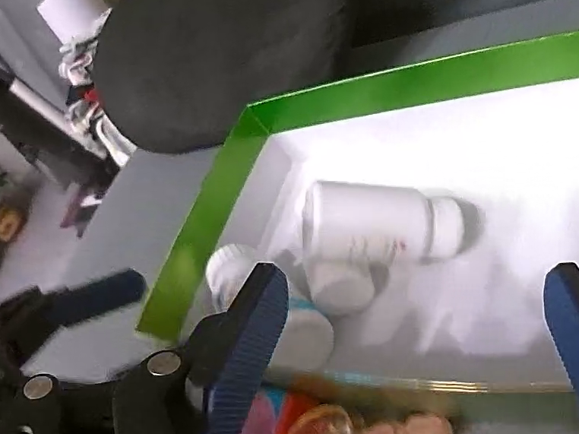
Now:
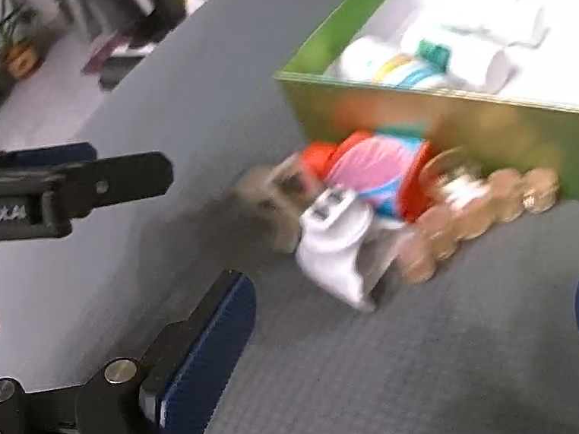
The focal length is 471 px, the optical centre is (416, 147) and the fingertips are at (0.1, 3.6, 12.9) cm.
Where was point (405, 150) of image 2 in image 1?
[271, 407]
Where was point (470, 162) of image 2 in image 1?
[342, 415]
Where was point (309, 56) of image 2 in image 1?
[176, 277]
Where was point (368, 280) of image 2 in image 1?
out of view
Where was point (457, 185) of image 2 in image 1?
out of view
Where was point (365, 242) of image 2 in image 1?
out of view
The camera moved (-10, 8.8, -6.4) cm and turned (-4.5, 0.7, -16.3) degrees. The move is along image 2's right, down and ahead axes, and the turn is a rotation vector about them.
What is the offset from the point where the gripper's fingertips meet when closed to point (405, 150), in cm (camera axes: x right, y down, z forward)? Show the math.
In image 1: (271, 407)
Lens distortion: too large to triangulate
Estimated depth ≈ 27.6 cm
Right of the camera = (x − centre x) × depth / focal length = (405 − 416) × 27.6 / 471 = -0.6 cm
Down from the camera = (y − centre y) × depth / focal length = (150 − 147) × 27.6 / 471 = 0.2 cm
Offset = (right, down, depth) − fingertips = (-0.6, 0.2, 27.6) − (0.1, 3.6, 12.9) = (-0.7, -3.4, 14.7) cm
If I closed now, would that point be between the fingertips? no
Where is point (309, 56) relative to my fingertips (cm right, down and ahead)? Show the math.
In image 1: (176, 277)
Lens distortion: too large to triangulate
Estimated depth ≈ 32.3 cm
Right of the camera ≈ -7.6 cm
Down from the camera ≈ -6.4 cm
Offset = (right, down, depth) − fingertips = (-7.6, -6.4, 32.3) − (0.1, 3.6, 12.9) = (-7.7, -10.0, 19.4) cm
If I closed now, would that point be between the fingertips? no
